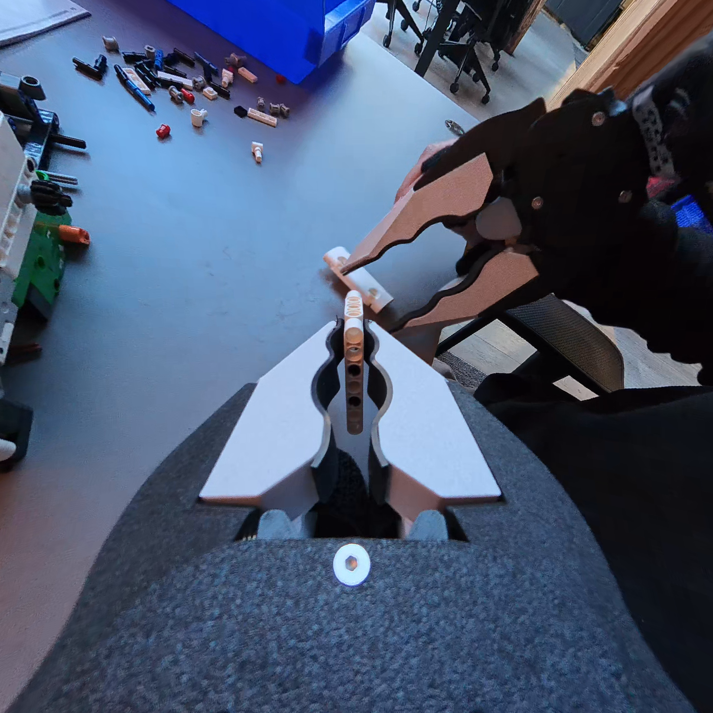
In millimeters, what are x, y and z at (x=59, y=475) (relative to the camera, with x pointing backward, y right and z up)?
(-124, -124, -50)

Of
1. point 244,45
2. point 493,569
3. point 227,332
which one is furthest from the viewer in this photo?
point 244,45

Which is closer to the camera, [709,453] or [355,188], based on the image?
[709,453]

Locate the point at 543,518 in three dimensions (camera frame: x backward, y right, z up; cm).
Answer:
(-6.0, 3.8, -3.2)

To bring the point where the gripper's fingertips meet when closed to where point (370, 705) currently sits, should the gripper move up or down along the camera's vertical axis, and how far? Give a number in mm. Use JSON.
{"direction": "down", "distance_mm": 57}

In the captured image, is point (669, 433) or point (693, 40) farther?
point (693, 40)

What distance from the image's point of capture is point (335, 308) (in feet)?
0.702

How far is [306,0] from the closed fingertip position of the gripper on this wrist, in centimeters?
30.4

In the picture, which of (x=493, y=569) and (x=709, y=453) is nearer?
(x=493, y=569)

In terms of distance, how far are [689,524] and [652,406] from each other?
99mm

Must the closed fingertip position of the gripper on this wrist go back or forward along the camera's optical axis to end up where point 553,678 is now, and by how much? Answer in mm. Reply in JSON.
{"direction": "back", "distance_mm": 114}

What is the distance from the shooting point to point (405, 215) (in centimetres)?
17.3

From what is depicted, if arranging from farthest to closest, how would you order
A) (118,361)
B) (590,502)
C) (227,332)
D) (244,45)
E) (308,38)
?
(244,45) → (308,38) → (590,502) → (227,332) → (118,361)

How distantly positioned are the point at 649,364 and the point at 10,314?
2693 millimetres

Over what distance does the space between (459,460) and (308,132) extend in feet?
1.078

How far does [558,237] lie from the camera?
0.165 meters

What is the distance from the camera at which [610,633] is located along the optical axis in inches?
1.79

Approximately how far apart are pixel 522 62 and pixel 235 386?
544.6 centimetres

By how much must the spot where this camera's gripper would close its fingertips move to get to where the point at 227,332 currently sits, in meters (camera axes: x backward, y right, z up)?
(-0.024, -0.076, 0.000)

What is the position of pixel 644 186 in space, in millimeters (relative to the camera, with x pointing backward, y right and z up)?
(-153, 147, 87)

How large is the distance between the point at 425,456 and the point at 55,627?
0.488 feet

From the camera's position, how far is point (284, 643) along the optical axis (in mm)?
41

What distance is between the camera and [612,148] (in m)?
0.149

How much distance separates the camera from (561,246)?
0.167 metres

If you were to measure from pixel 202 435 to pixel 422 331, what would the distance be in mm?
188

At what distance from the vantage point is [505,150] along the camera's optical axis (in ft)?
0.517

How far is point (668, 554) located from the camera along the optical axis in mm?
159
